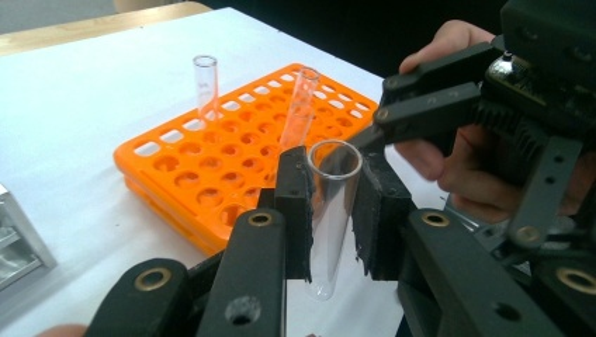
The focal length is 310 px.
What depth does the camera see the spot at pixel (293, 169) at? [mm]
94 millimeters from the camera.

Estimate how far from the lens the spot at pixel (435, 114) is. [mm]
Somewhere near 140 millimeters.

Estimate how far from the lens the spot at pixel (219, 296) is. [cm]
It's about 5.3 centimeters away.

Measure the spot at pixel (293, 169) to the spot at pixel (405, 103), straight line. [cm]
Close to 8.2 centimeters.

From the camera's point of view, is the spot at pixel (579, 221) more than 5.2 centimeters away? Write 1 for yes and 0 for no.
1

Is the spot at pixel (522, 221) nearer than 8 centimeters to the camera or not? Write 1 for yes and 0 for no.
0

